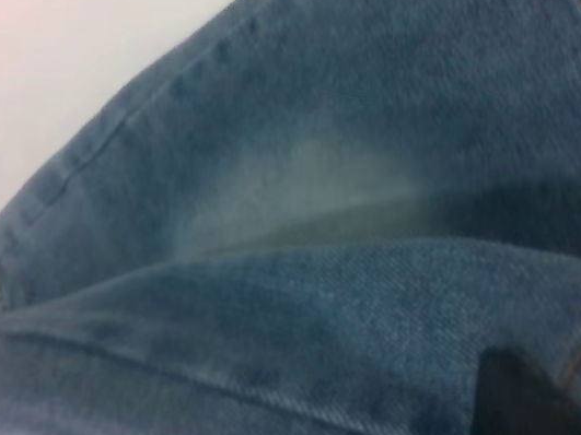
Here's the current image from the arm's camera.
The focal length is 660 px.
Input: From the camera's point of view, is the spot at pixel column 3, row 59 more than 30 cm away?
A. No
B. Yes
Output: B.
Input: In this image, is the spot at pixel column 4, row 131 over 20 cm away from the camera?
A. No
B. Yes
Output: B.
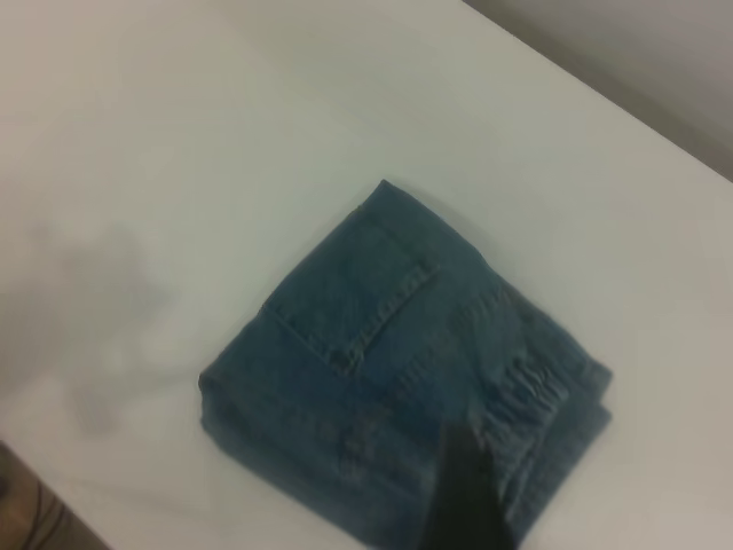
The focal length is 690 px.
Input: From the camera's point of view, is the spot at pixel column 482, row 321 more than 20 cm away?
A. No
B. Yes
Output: B.
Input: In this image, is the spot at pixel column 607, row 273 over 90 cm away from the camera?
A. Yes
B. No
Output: B.
